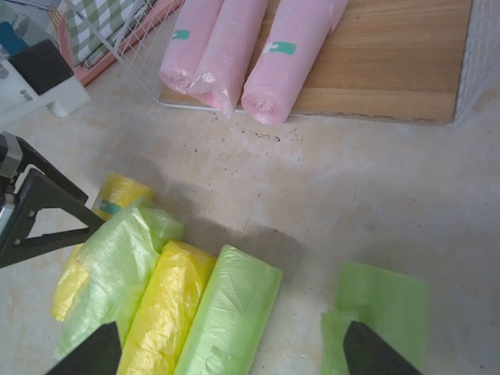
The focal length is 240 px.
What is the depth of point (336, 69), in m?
0.22
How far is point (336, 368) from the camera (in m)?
0.13
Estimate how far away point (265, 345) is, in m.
0.19
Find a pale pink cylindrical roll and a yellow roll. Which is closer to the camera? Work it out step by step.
Pale pink cylindrical roll: pixel (311, 8), depth ~ 19.7 cm
Yellow roll: pixel (164, 317), depth ~ 17.5 cm
Depths: 17.5 < 19.7
Closer: yellow roll
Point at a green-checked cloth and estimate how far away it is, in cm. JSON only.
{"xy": [105, 4], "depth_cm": 41.2}
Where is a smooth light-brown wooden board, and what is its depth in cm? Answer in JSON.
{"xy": [386, 67], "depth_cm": 20.1}
